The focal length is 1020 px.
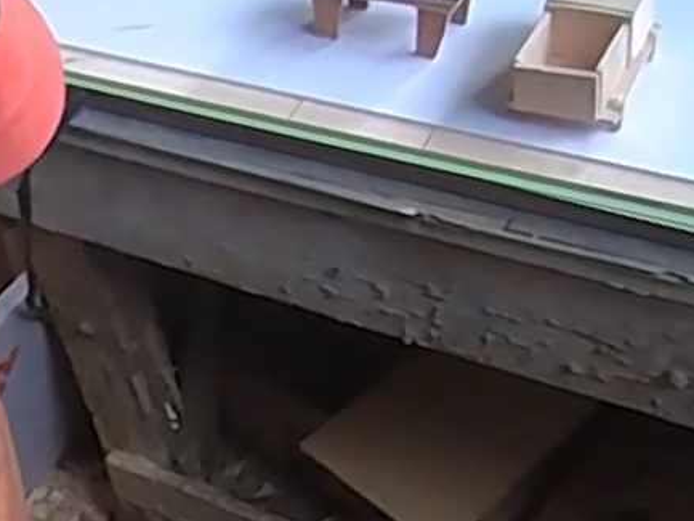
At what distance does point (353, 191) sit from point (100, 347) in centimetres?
48.3

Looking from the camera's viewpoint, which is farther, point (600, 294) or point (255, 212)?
point (255, 212)

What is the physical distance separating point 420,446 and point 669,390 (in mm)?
526

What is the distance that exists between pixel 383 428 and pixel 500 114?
2.007 ft

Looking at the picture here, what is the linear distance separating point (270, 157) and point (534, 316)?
0.697 feet

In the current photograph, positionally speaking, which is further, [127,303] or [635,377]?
[127,303]

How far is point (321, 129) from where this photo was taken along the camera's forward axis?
678mm

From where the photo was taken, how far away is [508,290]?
2.288ft

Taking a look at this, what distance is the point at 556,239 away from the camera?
636 mm

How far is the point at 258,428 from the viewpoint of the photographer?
1.356 m

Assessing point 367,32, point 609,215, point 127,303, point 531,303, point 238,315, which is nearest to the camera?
point 609,215

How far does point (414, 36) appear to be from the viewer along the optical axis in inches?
29.00

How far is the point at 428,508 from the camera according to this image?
1117 millimetres

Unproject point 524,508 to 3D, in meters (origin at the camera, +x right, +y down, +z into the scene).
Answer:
(0.209, 0.290, 1.187)

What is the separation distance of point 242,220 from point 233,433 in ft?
2.145

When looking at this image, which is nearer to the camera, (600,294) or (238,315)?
(600,294)

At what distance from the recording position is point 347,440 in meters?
1.189

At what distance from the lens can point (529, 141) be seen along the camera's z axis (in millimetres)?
653

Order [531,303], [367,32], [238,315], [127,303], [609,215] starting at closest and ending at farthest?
[609,215] → [531,303] → [367,32] → [127,303] → [238,315]

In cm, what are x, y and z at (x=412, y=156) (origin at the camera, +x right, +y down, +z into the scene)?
(4.3, -6.8, 66.0)

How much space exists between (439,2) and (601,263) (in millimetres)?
210

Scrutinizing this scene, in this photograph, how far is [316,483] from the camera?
4.338 feet

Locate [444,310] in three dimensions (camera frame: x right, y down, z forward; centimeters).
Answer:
(7.1, 3.6, 73.8)
